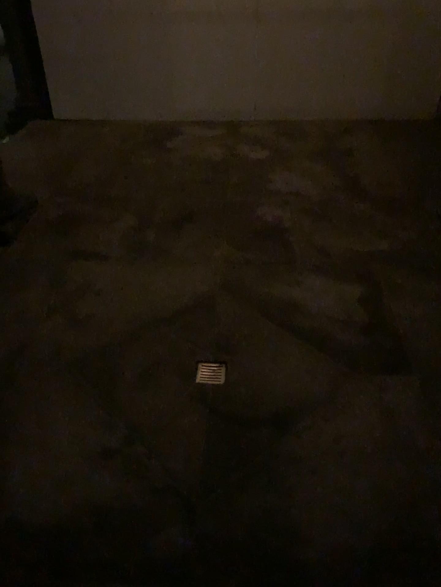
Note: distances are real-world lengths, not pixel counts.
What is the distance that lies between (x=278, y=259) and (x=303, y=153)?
2.03 metres

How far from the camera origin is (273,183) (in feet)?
13.9

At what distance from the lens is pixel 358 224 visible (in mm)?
3602

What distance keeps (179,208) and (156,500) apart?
8.20 ft

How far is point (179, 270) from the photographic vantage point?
3.13 m

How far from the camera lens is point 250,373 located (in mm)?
2363

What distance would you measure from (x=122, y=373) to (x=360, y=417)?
3.71 ft

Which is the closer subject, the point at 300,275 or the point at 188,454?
the point at 188,454

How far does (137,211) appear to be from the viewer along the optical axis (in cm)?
384

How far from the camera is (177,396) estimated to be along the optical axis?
2.24m

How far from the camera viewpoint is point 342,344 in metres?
2.52

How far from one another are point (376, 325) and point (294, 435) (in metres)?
0.89

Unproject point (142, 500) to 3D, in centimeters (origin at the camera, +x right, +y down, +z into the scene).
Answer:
(-29, 80, 182)

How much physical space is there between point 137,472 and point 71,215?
2.42 meters

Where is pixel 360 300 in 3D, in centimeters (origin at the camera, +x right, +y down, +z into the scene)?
(82, 8, 283)

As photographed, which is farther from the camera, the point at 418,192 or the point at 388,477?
the point at 418,192

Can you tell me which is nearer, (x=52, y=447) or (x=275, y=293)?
(x=52, y=447)

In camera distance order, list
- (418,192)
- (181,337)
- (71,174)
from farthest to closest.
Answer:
(71,174)
(418,192)
(181,337)

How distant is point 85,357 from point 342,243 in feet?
6.27

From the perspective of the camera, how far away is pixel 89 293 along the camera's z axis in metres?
2.93

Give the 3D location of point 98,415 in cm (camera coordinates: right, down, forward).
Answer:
(-54, 57, 216)

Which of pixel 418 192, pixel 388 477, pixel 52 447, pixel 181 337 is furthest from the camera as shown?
pixel 418 192

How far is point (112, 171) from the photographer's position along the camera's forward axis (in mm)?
4516
